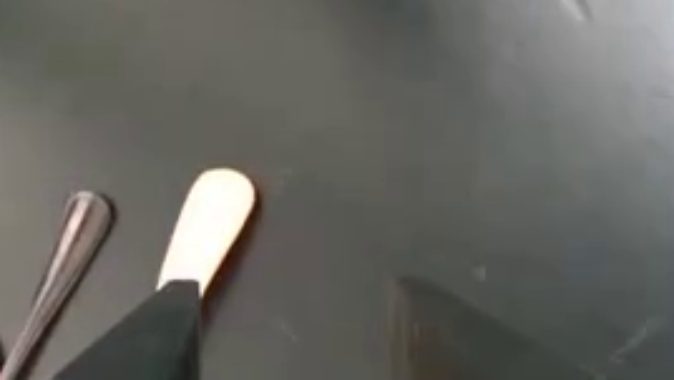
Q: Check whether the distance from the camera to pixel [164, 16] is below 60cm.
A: yes
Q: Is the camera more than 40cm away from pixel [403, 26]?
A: no
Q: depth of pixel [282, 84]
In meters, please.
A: 0.252m
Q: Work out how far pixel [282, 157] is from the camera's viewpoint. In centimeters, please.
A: 25.0cm
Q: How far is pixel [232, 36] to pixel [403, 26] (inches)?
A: 2.2in
